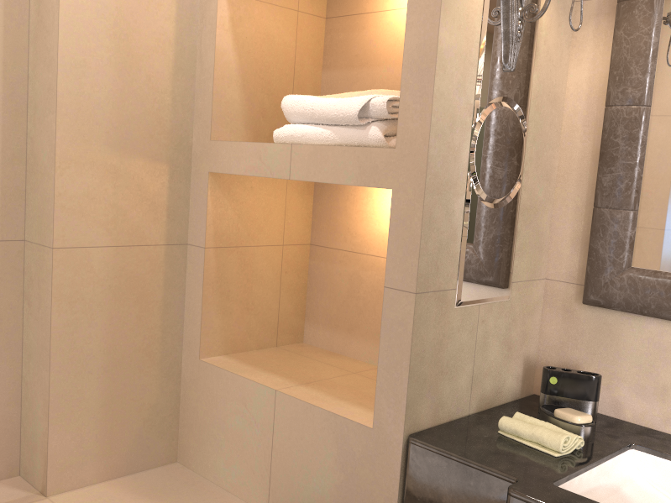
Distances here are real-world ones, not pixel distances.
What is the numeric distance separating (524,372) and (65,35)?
4.28 ft

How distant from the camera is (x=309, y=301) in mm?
2180

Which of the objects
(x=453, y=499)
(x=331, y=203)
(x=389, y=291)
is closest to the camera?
(x=453, y=499)

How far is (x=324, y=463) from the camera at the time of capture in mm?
1620

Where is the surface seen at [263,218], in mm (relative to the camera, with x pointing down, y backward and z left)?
(-89, -2027, 197)

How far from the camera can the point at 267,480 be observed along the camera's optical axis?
1.76 m

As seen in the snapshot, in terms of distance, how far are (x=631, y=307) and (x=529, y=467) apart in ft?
1.55

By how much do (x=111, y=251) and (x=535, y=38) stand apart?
1.09 m

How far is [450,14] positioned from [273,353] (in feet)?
3.43

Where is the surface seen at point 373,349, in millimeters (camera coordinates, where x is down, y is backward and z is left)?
(265, -2011, -102)

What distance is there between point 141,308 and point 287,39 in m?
0.81

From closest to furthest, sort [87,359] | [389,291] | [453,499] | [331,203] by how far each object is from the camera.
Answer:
1. [453,499]
2. [389,291]
3. [87,359]
4. [331,203]

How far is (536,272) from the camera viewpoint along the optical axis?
1.75m

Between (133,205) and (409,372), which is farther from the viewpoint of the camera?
(133,205)

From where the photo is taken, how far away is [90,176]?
5.68 ft

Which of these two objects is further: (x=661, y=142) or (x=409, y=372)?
(x=661, y=142)

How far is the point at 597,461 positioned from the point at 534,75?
31.9 inches

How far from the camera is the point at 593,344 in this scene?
1709 millimetres

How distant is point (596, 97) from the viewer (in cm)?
169

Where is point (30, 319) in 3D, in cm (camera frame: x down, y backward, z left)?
(16, -178, 74)

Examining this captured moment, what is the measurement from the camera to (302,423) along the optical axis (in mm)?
1664

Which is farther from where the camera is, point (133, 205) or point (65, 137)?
point (133, 205)

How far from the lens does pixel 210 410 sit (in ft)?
6.26
